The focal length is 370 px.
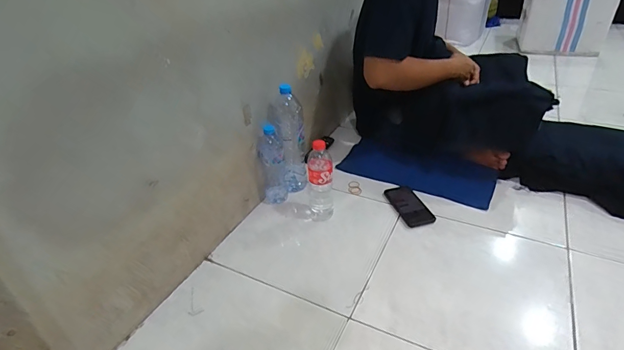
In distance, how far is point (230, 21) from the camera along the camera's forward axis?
731 millimetres

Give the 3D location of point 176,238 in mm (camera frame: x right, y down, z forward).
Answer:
(-288, 134, 787)

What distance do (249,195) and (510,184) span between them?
76.7cm

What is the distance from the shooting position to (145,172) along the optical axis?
64.8cm

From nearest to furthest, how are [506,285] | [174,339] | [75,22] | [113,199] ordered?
[75,22] < [113,199] < [174,339] < [506,285]

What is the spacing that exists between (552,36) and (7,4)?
7.503ft

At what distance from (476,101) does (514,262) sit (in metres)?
0.49

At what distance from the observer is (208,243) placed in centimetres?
89.0

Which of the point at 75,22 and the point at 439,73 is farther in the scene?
the point at 439,73

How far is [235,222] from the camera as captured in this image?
0.97 metres

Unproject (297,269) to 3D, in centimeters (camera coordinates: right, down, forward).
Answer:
(-3.4, 22.4, 88.4)

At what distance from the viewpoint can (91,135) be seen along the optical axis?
1.658 feet

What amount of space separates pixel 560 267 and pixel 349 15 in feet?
3.13

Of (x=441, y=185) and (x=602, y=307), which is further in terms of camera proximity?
(x=441, y=185)

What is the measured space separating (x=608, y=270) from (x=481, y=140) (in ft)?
1.48

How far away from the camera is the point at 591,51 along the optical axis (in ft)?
6.21

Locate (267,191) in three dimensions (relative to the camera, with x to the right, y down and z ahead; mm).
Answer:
(-129, 48, 1068)

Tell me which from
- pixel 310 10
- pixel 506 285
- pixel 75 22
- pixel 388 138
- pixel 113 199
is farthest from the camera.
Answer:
pixel 388 138

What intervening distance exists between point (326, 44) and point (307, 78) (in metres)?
0.13

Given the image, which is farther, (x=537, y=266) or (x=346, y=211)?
(x=346, y=211)

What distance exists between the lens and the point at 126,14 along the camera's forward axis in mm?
469

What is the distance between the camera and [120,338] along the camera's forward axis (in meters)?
0.71

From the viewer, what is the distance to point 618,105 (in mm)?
1535
